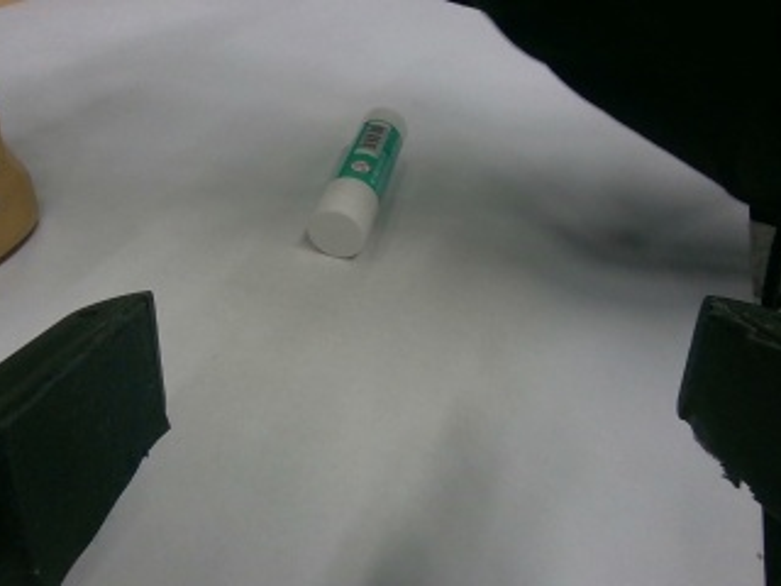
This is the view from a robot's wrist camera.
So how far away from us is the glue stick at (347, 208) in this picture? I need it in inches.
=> 8.7 inches
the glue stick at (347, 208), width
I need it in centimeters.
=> 2.2 centimeters
